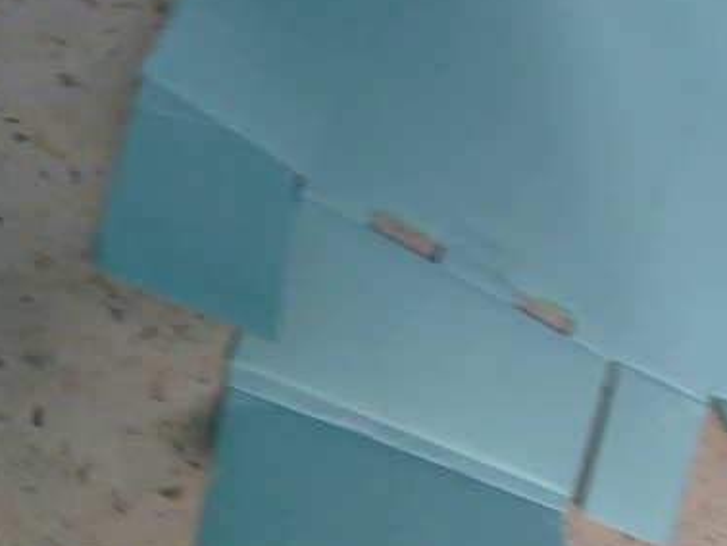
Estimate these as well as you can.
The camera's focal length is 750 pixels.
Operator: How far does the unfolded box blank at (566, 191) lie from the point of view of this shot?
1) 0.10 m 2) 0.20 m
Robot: 2) 0.20 m
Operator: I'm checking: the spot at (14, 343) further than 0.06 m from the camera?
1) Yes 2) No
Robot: 1) Yes
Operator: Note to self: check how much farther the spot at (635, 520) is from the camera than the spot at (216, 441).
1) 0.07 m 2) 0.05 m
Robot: 2) 0.05 m
